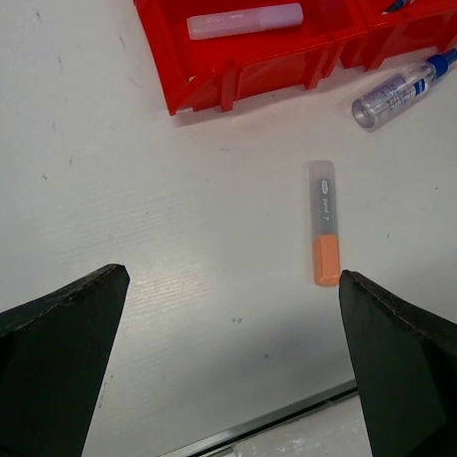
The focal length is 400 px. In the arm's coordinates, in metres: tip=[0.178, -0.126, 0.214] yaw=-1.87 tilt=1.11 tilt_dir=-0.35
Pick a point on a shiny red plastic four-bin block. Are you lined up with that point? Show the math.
Shiny red plastic four-bin block: pixel (204, 73)
Where the gripper would land, going straight down: (215, 302)
Offset right in the image ≈ -0.016 m
Offset up in the image ≈ 0.179 m
Image right, in the arm's axes = (cos(yaw), sin(yaw)) = (cos(-1.87), sin(-1.87)) = (-0.295, -0.956)
Image up, in the arm's axes = (-sin(yaw), cos(yaw)) = (0.956, -0.295)
Move = offset right × image right + offset up × image up = -0.016 × (-0.295, -0.956) + 0.179 × (0.956, -0.295) = (0.176, -0.038) m
Target = tip + move = (0.178, -0.126) + (0.176, -0.038) = (0.354, -0.164) m
Length of the move = √(0.176² + (-0.038)²) = 0.180 m
Lined up (within 0.02 m)? 0.180 ≥ 0.02, so no
